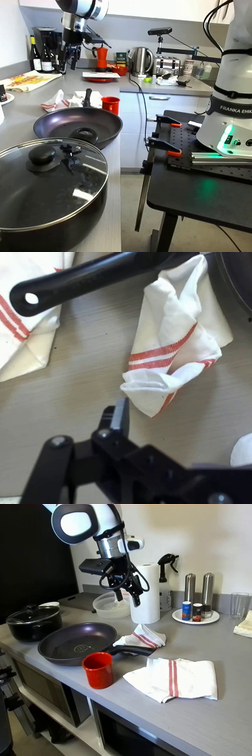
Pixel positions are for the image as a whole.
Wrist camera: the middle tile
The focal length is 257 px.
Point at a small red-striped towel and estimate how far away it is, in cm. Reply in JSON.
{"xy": [167, 336], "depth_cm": 27.3}
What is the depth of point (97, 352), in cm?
35.4
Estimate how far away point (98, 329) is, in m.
0.337
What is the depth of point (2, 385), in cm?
37.4
